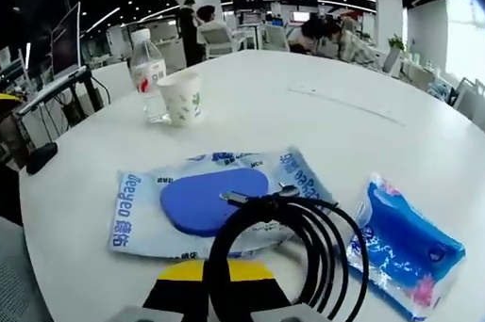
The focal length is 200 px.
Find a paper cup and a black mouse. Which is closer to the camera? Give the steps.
Paper cup: at (180, 88), depth ≈ 28.2 cm
Black mouse: at (44, 153), depth ≈ 33.0 cm
Compare the depths: 28.2 < 33.0
Closer to the camera: paper cup
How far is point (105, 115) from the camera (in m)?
0.464
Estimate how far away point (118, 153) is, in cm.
30.0
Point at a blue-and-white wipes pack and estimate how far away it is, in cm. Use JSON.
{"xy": [142, 232], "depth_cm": 17.3}
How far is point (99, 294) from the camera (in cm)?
13.3
